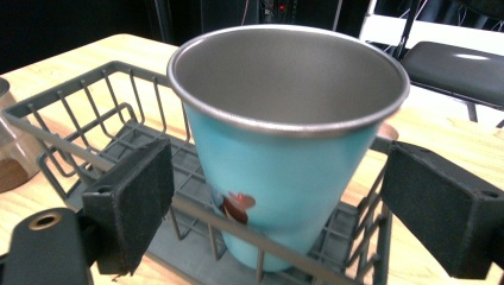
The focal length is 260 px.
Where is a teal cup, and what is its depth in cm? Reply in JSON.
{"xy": [289, 90], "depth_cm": 13.5}
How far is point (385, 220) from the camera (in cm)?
12.2
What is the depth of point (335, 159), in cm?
7.9
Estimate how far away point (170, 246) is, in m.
0.184
